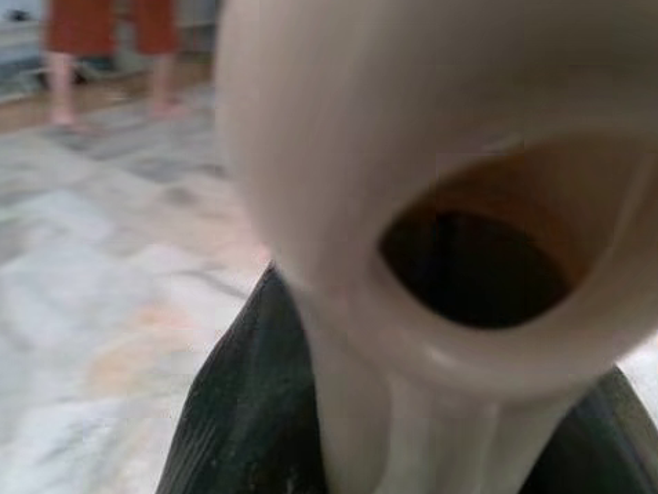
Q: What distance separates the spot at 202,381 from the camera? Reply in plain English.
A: Maybe 6.9 cm.
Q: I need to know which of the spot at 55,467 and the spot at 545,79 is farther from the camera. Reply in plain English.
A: Looks like the spot at 55,467.
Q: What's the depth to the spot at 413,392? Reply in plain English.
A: It's 5.5 cm away.
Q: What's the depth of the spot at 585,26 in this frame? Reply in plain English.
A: Approximately 4.7 cm.
